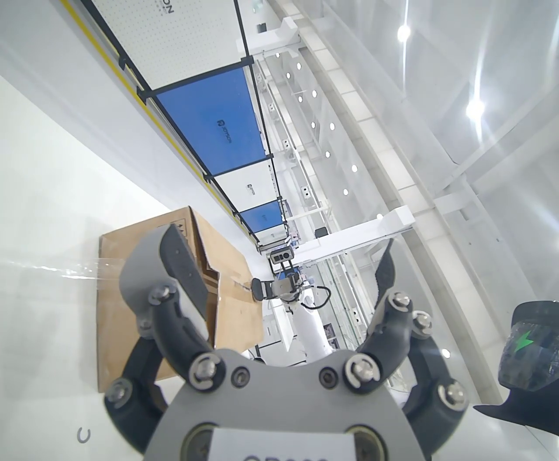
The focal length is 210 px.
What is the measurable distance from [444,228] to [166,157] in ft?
18.563

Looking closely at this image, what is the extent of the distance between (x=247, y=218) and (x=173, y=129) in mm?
2749

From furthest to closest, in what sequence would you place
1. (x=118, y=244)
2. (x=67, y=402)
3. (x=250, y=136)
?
1. (x=250, y=136)
2. (x=118, y=244)
3. (x=67, y=402)

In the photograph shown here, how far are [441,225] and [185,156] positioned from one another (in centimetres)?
545.6

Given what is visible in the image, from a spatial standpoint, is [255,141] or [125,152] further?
[255,141]

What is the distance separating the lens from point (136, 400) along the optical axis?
0.060 metres

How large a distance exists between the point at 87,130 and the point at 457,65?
529.0 centimetres

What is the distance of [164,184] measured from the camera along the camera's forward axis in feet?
6.627

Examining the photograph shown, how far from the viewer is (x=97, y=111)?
52.05 inches

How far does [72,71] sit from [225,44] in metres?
1.207

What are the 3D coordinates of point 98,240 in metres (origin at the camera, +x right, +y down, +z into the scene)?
(-0.311, 0.017, 0.334)

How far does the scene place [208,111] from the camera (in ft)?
7.642

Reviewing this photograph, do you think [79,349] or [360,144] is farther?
[360,144]

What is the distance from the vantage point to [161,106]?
2.125 metres

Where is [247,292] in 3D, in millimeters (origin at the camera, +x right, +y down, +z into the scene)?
(-88, 148, 495)

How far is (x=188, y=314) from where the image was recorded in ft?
0.259

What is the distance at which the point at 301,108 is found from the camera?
758.3 centimetres

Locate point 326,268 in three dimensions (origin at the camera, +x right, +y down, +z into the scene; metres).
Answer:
(1.490, 1.385, 7.489)

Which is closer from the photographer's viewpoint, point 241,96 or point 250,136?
point 241,96

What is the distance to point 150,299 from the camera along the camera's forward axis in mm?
74

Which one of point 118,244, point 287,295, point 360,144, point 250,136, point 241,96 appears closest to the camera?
point 118,244

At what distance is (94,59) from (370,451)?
92.60 inches

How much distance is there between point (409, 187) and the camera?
197.38 inches
